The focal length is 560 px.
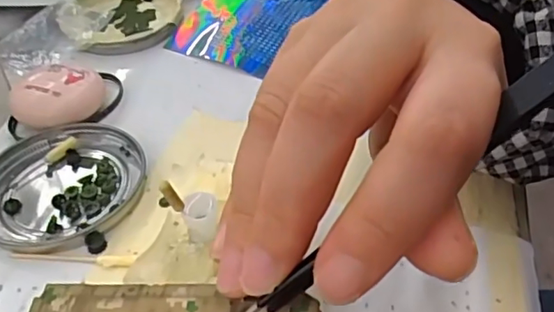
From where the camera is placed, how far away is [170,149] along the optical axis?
1.042 ft

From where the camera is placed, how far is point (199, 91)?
35.8 centimetres

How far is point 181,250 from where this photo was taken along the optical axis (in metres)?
0.23

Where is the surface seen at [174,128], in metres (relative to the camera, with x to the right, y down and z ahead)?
(-0.056, -0.016, 0.330)

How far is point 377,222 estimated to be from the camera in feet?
0.40

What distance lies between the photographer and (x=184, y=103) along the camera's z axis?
347 millimetres

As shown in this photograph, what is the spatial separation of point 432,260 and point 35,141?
26.0 cm

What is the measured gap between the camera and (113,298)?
0.576 ft

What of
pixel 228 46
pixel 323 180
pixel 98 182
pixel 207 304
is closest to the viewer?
pixel 323 180

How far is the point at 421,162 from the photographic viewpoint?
11.5 centimetres

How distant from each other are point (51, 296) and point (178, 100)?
7.15 inches

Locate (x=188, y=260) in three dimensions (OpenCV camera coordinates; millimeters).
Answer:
(-33, 40, 229)

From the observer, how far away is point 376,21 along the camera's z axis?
14.2 centimetres

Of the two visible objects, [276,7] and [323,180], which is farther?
[276,7]

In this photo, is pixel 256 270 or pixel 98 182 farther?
pixel 98 182

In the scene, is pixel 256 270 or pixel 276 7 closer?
pixel 256 270

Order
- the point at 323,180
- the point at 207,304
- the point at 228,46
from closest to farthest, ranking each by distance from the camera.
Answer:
the point at 323,180, the point at 207,304, the point at 228,46

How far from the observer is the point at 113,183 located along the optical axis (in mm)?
305

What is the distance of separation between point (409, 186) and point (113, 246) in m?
0.19

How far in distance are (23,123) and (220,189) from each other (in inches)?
5.57

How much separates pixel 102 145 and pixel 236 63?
0.321 ft

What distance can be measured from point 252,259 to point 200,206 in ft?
0.30

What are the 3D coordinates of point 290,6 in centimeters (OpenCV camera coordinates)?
(1.1, -10.8, 40.1)
